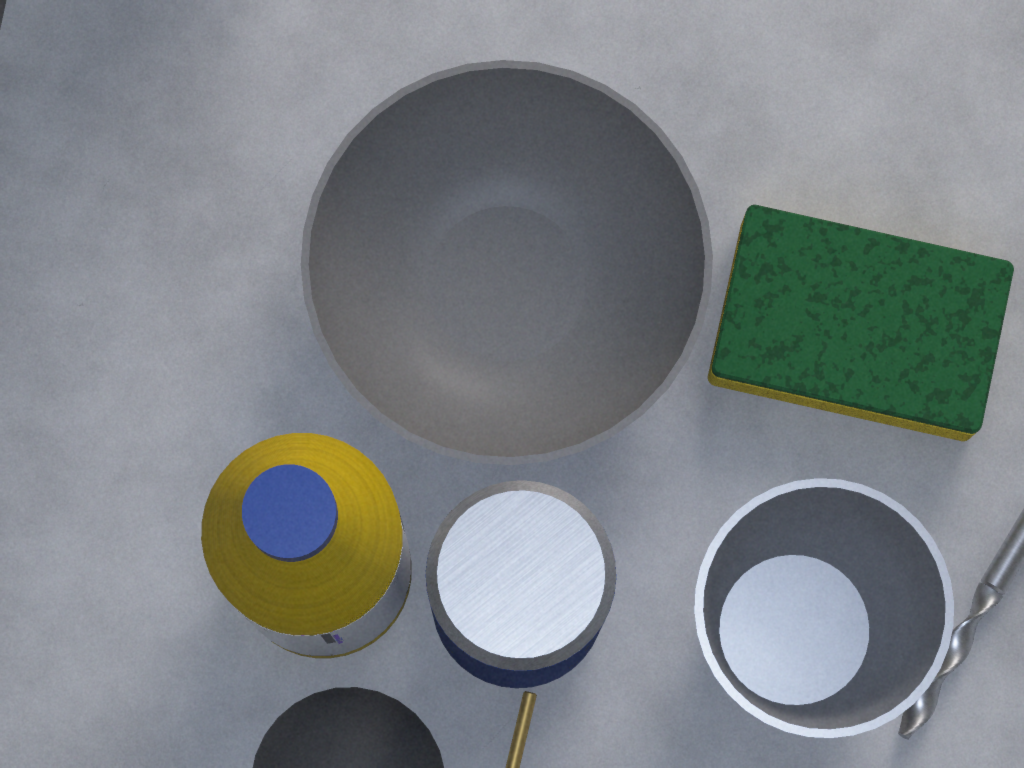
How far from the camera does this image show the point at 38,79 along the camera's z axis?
1211 millimetres

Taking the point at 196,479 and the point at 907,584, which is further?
the point at 196,479

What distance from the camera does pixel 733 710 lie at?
1.176 metres

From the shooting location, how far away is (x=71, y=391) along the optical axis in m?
1.193

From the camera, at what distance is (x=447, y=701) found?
117.5cm

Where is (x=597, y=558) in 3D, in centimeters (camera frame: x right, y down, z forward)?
(3.0, 6.0, 106.2)

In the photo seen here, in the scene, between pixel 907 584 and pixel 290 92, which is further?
pixel 290 92

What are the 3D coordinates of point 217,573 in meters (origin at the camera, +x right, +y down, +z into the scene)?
(-0.099, 0.064, 1.033)

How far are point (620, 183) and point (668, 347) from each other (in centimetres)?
7.1

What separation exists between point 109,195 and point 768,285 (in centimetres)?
26.0

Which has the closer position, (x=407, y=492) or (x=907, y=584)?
(x=907, y=584)

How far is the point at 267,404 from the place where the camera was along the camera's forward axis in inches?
46.94

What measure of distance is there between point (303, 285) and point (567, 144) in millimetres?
122

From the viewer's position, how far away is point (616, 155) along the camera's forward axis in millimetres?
1183

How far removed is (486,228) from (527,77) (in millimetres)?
66

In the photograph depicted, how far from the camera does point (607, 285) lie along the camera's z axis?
1195 mm

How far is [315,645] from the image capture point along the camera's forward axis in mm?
1104
